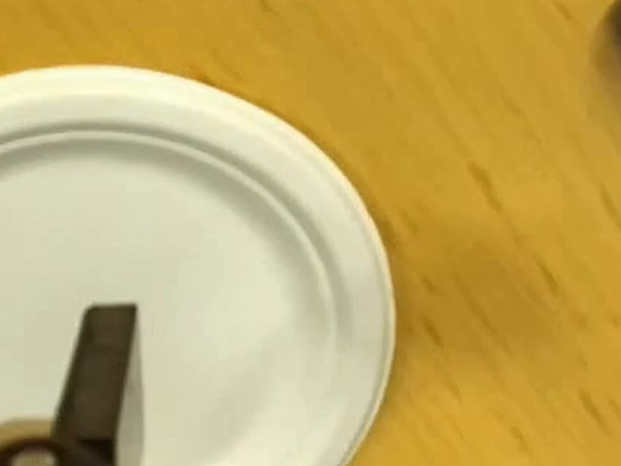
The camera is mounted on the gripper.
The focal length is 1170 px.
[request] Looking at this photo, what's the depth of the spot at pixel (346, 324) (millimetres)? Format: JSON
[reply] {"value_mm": 332}
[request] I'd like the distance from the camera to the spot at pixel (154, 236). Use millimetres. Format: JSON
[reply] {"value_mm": 317}
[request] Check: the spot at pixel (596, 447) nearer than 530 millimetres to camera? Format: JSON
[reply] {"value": true}
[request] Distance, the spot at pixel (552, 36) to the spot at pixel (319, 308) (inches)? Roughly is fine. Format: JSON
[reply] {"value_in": 4}
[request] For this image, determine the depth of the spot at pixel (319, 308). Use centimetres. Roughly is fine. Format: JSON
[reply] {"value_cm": 33}
